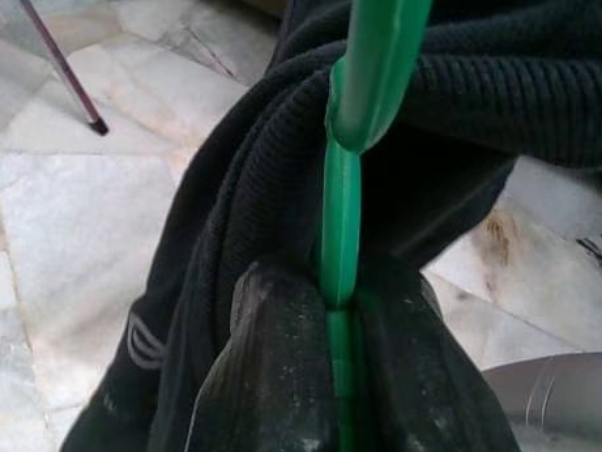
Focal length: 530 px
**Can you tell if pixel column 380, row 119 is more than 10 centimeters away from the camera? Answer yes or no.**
no

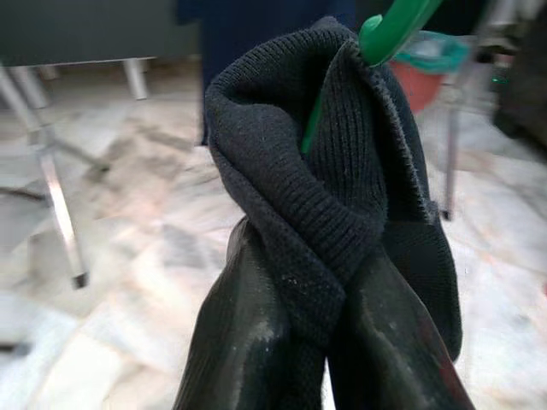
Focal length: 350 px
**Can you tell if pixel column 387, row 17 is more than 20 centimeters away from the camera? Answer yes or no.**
no

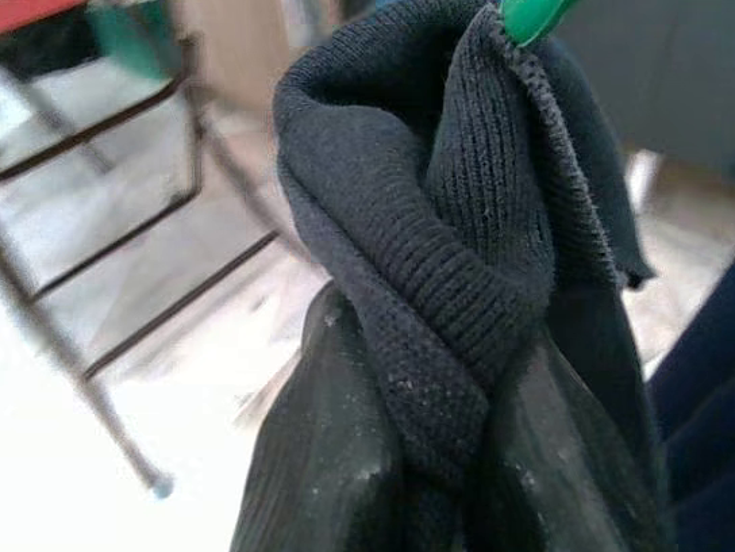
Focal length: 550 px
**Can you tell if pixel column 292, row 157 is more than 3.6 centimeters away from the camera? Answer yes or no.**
yes

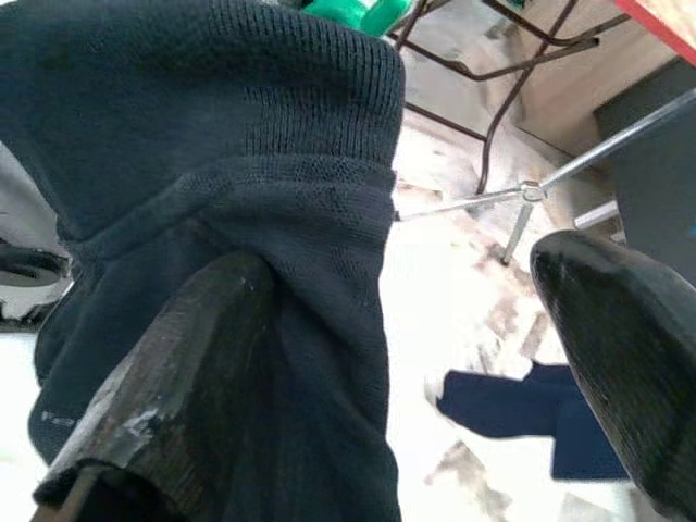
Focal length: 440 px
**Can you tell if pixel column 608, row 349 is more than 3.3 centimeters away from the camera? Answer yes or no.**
yes

